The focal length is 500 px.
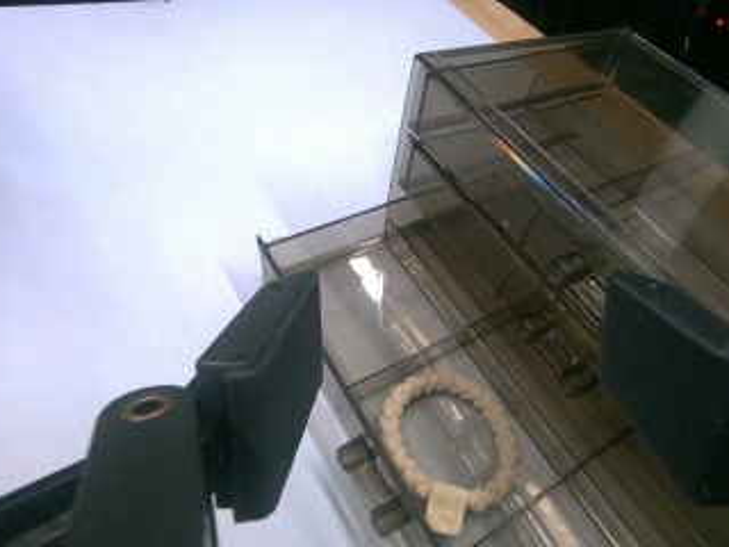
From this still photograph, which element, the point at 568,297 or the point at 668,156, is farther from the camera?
the point at 668,156

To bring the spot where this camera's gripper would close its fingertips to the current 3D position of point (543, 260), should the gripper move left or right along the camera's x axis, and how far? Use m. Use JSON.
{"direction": "right", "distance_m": 0.044}

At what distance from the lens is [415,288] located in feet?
0.82

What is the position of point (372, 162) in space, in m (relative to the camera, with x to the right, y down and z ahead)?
(0.006, -0.070, 0.316)

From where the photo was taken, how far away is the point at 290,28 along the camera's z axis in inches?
16.28

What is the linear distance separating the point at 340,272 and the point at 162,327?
84 mm

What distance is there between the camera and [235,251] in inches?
10.14

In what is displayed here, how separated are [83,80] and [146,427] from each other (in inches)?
13.43

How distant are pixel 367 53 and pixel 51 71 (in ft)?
0.72

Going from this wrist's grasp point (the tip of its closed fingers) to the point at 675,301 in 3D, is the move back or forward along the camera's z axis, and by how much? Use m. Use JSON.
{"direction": "back", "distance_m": 0.030}

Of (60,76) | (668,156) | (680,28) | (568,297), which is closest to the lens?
(568,297)

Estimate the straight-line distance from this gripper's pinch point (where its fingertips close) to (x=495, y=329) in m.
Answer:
0.11

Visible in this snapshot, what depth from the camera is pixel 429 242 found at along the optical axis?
0.24 metres

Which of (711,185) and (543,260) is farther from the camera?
(711,185)

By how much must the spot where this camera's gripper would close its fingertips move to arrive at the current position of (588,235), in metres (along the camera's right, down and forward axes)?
(0.051, -0.018, 0.037)

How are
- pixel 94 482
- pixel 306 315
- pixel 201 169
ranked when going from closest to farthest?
pixel 94 482 → pixel 306 315 → pixel 201 169

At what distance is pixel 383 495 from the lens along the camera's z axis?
173 mm

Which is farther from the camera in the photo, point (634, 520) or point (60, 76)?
point (60, 76)

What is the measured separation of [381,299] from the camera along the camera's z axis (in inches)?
9.58

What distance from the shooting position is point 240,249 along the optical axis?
0.849ft

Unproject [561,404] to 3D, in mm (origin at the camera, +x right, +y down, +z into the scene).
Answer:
(81, 54, 196)

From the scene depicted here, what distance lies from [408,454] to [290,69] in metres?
0.29

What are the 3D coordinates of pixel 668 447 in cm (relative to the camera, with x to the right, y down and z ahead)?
(4.9, 2.8, 7.6)

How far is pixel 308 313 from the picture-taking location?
0.09 metres

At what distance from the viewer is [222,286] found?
243 mm

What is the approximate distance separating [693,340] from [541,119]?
193 mm

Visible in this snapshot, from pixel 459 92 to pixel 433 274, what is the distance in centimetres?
8.6
